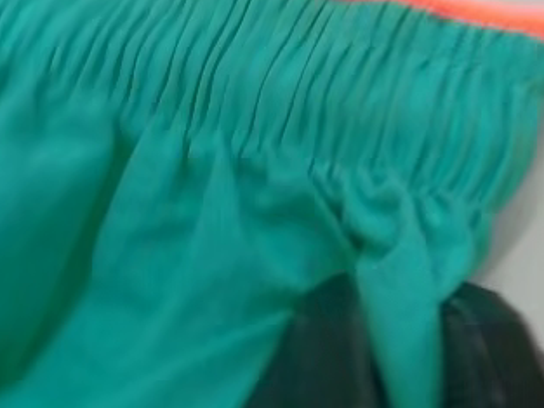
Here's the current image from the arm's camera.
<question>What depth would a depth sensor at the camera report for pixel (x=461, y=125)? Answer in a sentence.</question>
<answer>In this image, the depth of pixel (x=461, y=125) is roughly 9.3 centimetres.</answer>
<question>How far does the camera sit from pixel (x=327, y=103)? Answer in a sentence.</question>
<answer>The z-distance from the camera to pixel (x=327, y=103) is 9.6 centimetres.</answer>
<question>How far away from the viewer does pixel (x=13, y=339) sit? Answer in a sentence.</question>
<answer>Pixel (x=13, y=339) appears at a camera distance of 10.0 centimetres.</answer>
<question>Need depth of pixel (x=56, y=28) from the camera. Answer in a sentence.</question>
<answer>From where the picture was taken, pixel (x=56, y=28) is about 10.3 centimetres away.</answer>
